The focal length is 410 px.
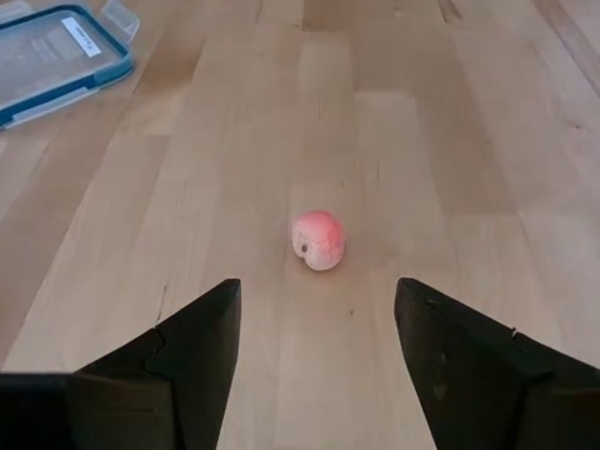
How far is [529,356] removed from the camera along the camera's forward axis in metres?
0.07

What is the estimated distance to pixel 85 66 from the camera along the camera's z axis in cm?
35.3

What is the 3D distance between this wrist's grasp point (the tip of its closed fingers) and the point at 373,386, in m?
0.10

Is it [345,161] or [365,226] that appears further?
[345,161]

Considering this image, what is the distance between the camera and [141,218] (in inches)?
9.94

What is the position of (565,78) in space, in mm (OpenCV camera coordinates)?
(218, -121, 345)

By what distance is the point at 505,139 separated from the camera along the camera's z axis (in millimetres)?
298

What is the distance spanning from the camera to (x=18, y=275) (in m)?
0.23

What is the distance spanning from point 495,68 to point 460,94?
0.05 m

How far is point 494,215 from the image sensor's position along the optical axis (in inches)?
9.98

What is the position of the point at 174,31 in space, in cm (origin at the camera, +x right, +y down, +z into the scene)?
(-12.8, -19.6, 40.4)

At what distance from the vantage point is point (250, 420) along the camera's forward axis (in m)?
0.18

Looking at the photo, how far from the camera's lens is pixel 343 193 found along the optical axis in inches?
10.47

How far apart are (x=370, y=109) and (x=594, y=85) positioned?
18.3 centimetres

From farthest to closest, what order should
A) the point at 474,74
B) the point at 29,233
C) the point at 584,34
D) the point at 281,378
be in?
the point at 584,34 > the point at 474,74 > the point at 29,233 > the point at 281,378

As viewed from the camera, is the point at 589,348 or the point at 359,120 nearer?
the point at 589,348

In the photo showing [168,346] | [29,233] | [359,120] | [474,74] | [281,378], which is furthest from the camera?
[474,74]

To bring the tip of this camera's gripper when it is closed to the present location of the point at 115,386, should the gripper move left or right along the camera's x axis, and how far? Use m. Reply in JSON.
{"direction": "left", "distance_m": 0.024}

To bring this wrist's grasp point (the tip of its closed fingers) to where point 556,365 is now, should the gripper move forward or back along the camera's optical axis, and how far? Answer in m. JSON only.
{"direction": "back", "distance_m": 0.046}

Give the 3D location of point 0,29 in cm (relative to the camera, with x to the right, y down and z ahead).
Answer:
(-30.8, -20.1, 39.7)

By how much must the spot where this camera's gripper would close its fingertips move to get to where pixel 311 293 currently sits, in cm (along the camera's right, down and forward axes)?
(0.3, 1.6, 11.0)

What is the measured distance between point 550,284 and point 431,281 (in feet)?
0.21

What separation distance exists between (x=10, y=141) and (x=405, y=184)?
0.30m

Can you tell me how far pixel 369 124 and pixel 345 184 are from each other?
6.6cm

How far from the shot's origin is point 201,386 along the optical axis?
7.3cm

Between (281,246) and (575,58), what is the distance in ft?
1.05

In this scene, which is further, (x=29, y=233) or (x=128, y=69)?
(x=128, y=69)
